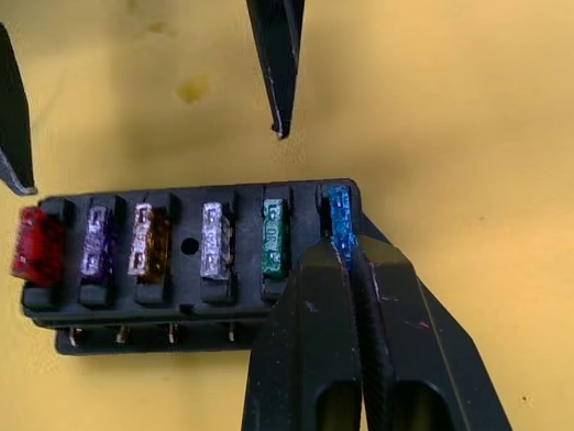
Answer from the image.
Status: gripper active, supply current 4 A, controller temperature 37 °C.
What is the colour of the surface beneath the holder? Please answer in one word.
Yellow
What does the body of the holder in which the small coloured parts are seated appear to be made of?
Black plastic
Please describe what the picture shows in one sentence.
The picture shows a black holder with a row of six differently coloured blade fuses on a yellow surface, with the dark fingers of a gripper positioned at the rightmost fuse.
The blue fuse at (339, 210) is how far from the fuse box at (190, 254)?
4.0 cm or so.
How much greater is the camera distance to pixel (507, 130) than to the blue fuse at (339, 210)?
About 3.9 cm further away.
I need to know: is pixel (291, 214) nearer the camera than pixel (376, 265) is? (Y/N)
N
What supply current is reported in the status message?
4 A
